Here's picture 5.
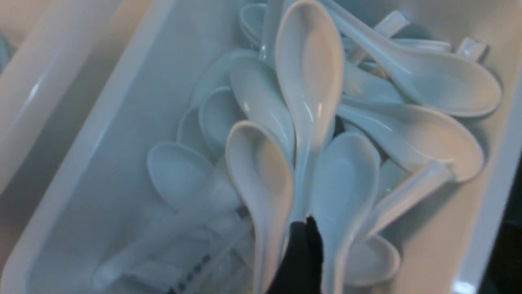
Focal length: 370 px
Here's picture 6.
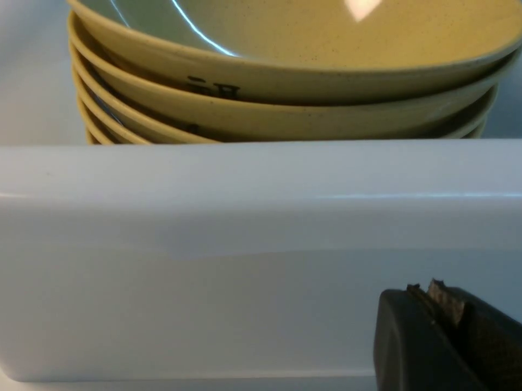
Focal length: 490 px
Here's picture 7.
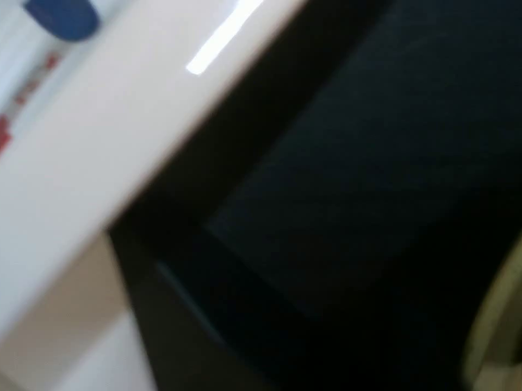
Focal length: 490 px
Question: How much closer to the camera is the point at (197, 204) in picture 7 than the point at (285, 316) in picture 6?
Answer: 3.7 centimeters

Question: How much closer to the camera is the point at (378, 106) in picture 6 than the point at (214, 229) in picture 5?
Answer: 6.3 centimeters

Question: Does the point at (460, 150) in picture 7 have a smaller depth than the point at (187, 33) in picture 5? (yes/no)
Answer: Yes

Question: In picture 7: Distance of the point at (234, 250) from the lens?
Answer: 16.3 centimeters

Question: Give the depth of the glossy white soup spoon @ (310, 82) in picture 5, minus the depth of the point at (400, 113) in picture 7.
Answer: 4.0 centimeters

